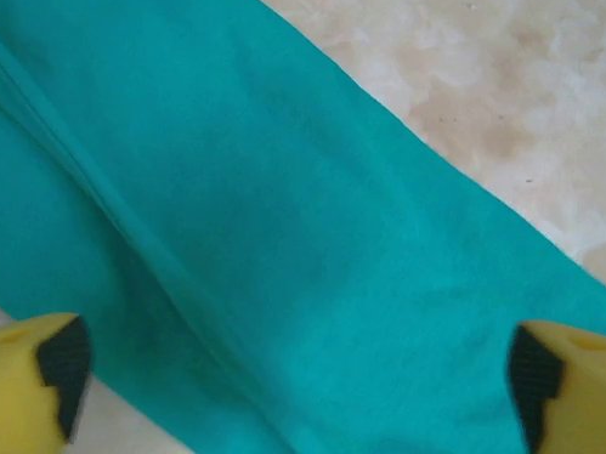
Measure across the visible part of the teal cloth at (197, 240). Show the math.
Real span ~ 15.0 cm
Opposite edges: (96, 366), (337, 68)
Span in pixels = sqrt((337 - 96)**2 + (366 - 68)**2) = 383 px
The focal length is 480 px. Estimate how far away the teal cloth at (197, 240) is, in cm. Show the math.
Depth = focal length * real span / span in pixels = 480 * 15.0 / 383 = 18.8 cm
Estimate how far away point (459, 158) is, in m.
0.222
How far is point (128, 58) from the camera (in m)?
0.190
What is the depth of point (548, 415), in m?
0.082
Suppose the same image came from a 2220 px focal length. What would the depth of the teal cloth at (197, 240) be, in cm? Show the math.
Depth = focal length * real span / span in pixels = 2220 * 15.0 / 383 = 86.9 cm
